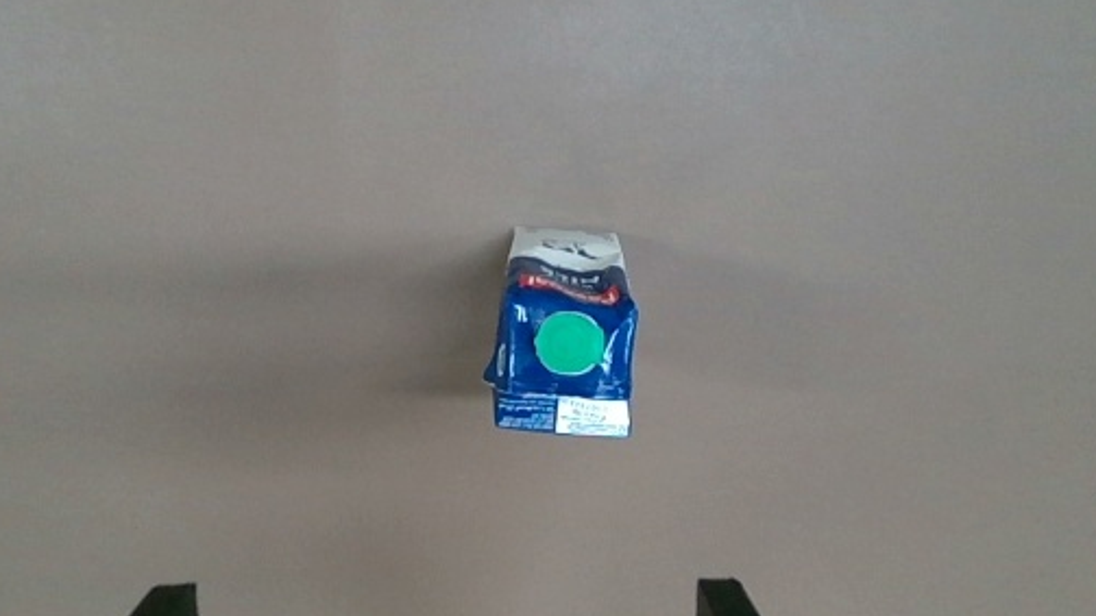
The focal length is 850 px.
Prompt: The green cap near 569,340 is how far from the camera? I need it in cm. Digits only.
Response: 42.7

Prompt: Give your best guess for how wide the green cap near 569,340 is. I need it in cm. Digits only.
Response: 3.5

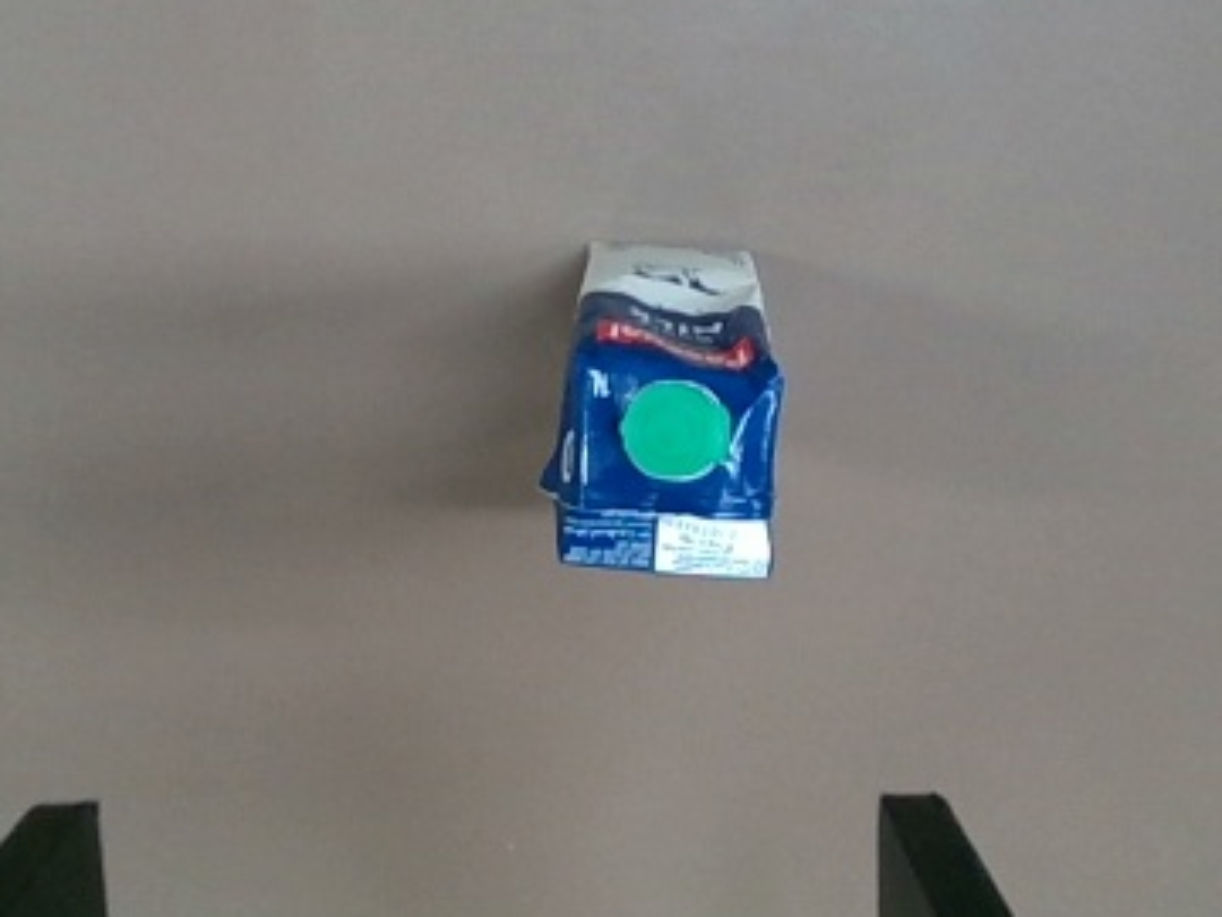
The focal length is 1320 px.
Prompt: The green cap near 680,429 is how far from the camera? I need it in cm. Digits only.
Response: 42.1

